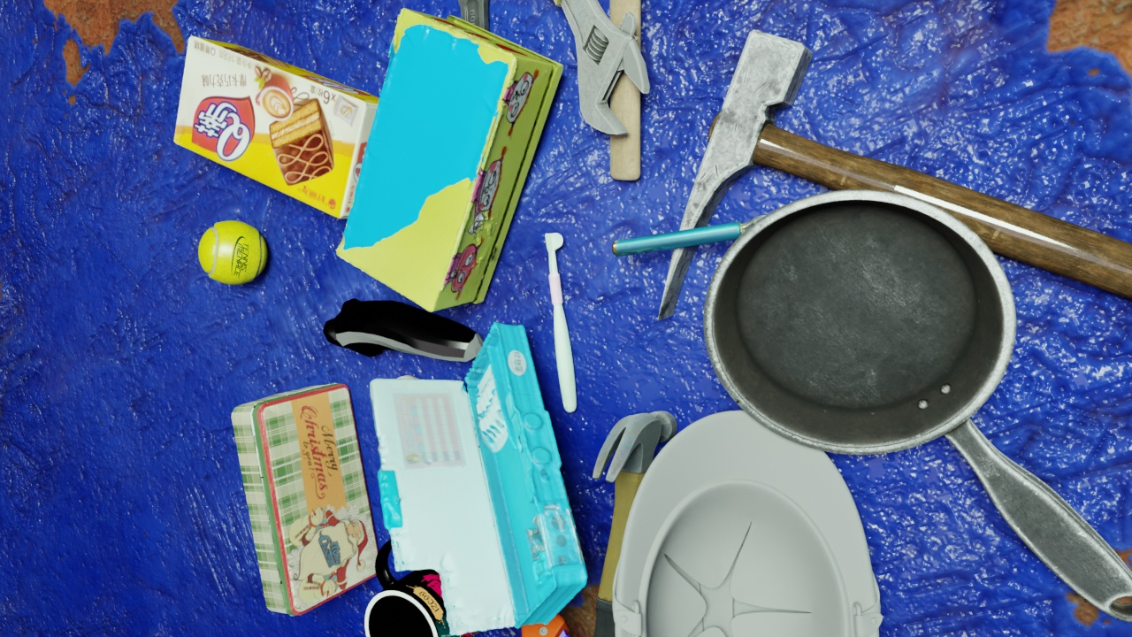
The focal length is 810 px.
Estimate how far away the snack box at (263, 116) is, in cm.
77.6
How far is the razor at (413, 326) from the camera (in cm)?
75.1
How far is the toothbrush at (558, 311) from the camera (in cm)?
69.2
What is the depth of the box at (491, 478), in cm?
62.9
